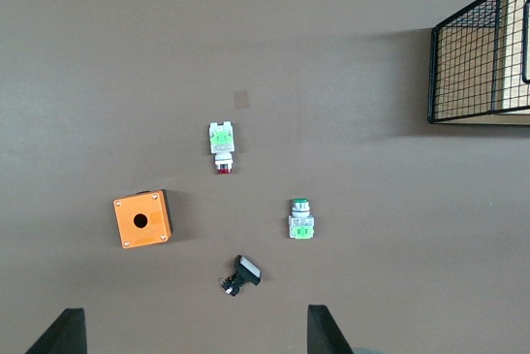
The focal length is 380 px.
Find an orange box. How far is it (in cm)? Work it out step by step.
Location: (143, 214)
Opposite edges: (139, 193), (148, 244)
Size in the image = sqrt((148 - 139)^2 + (244 - 193)^2) = 52 px
True size: about 8.1 cm
Depth = focal length * true size / size in the image = 380 * 8.1 / 52 = 59.2 cm
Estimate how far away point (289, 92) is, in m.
0.621
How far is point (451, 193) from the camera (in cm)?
62.8
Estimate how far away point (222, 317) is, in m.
0.648
